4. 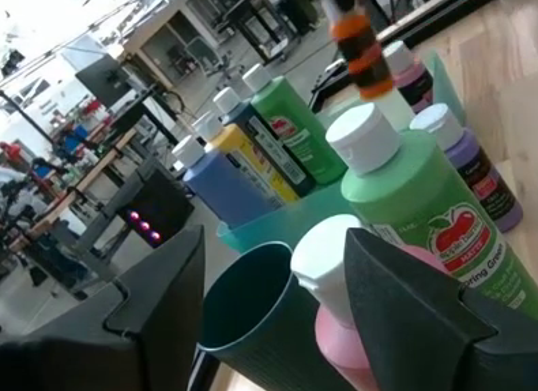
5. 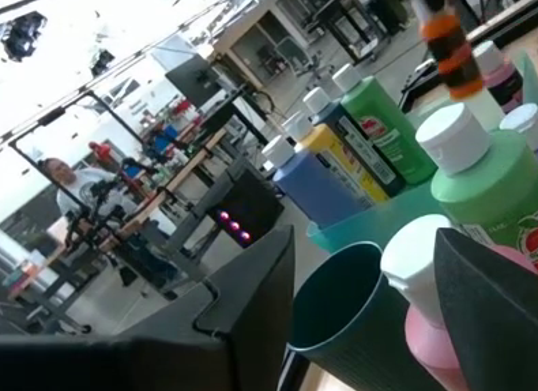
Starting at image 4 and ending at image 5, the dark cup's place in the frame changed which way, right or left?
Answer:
right
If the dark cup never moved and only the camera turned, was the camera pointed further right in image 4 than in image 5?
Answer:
yes
